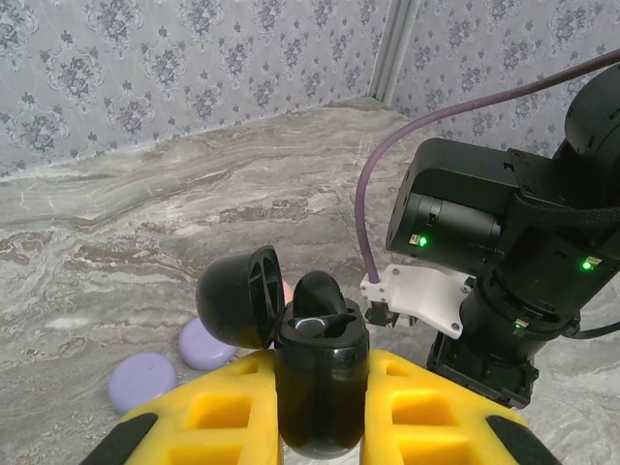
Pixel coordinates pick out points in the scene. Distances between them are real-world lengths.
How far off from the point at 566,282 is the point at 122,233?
41.4 cm

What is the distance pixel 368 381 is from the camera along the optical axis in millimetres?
74

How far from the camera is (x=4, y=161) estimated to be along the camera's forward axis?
0.474 m

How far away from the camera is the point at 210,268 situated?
83 millimetres

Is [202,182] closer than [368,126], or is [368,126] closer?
[202,182]

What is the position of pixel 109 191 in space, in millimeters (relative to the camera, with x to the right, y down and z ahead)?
(-256, -52, 472)

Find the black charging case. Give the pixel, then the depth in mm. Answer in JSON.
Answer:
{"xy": [320, 388], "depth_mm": 71}

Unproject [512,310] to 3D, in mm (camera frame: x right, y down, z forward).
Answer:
(121, 47, 231)

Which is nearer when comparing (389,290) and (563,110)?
(389,290)

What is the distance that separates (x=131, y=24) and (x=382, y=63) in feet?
1.735

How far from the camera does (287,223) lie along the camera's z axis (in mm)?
479

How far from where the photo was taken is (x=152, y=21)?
49.2 centimetres

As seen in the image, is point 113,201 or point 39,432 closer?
point 39,432

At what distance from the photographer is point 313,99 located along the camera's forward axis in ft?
2.523

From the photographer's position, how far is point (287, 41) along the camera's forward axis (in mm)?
647

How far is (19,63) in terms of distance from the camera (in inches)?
16.85

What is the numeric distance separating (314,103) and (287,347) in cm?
76.0

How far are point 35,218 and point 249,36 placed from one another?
1.317 ft
